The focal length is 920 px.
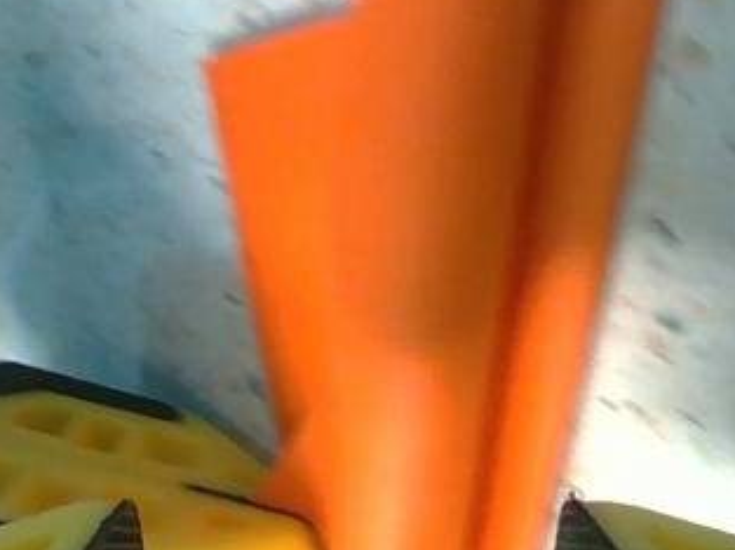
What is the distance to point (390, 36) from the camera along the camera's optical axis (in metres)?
0.107

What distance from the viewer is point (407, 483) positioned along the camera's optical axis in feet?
0.407

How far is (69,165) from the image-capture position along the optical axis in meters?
0.196

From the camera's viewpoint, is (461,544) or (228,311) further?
(228,311)

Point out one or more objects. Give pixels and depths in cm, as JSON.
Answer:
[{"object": "folded paper", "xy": [449, 290], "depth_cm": 11.3}]

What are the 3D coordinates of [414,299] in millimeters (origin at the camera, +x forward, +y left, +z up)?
(115, -6, -3)

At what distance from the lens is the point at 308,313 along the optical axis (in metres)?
0.145

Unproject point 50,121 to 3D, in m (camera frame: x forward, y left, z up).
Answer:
(0.198, 0.070, 0.034)

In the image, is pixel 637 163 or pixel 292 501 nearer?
pixel 637 163

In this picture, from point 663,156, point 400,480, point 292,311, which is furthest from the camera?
point 292,311

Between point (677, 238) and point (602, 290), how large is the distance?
0.012 metres

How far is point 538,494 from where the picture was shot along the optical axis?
12.0 cm

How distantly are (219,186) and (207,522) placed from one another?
0.183 feet

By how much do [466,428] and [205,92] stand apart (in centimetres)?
7.4

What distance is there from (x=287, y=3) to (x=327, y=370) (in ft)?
0.183

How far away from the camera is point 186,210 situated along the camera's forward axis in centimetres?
16.8

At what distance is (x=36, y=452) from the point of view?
0.148 m

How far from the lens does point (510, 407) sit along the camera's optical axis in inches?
4.69
